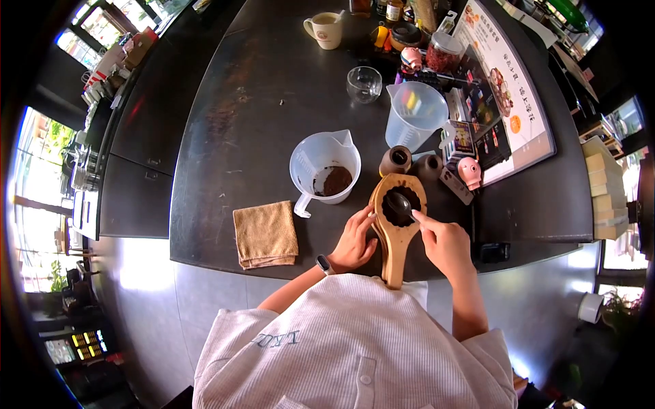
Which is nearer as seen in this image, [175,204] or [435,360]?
[435,360]

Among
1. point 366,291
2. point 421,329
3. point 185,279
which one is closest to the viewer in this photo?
point 421,329

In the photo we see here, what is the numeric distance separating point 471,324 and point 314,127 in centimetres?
55.8

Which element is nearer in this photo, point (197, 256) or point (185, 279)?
point (197, 256)

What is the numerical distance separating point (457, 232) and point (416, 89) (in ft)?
1.095

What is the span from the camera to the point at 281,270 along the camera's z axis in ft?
1.554

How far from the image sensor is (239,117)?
532 mm

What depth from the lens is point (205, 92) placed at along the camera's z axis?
0.567 meters

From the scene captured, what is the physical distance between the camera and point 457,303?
0.275 meters

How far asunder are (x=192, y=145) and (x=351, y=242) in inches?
22.66

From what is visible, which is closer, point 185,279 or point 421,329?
point 421,329

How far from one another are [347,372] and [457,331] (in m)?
0.245

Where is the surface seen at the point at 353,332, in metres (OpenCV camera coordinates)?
(0.024, 0.159, 0.233)

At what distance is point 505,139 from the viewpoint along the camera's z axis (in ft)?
0.943

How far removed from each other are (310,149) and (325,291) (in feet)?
0.841

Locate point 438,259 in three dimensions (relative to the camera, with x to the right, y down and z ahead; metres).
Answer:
(0.160, 0.080, 0.287)

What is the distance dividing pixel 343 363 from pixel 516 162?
416 millimetres

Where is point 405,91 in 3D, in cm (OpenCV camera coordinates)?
(18.2, -29.6, 45.9)

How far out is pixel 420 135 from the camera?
47.6cm

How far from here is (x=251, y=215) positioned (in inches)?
19.06

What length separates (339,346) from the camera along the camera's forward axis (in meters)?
0.213

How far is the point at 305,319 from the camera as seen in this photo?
25.7 cm

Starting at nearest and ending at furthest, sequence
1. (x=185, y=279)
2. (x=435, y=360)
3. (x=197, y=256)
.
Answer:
(x=435, y=360)
(x=197, y=256)
(x=185, y=279)
